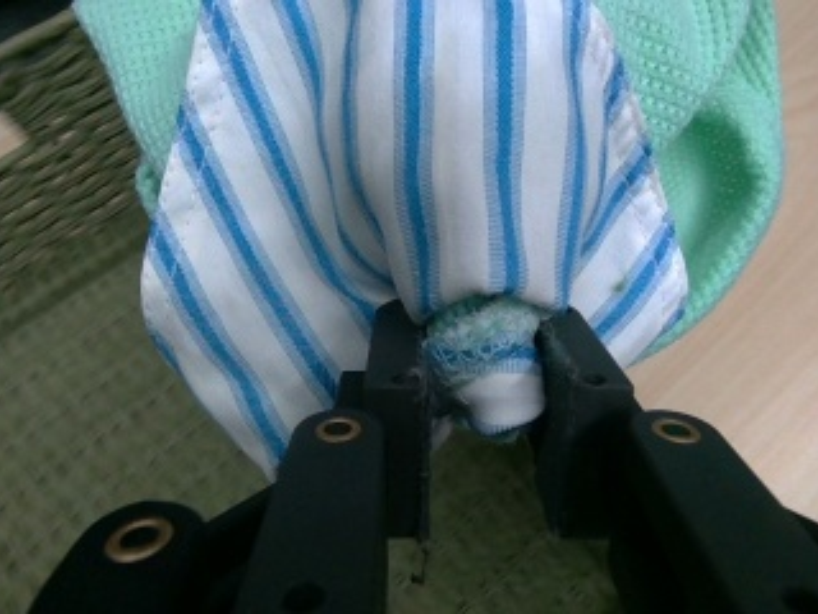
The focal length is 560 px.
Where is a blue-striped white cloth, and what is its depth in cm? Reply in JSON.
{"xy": [410, 162], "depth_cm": 8.2}
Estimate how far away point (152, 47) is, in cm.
10.4
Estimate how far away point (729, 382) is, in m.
0.29
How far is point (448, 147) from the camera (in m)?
0.08
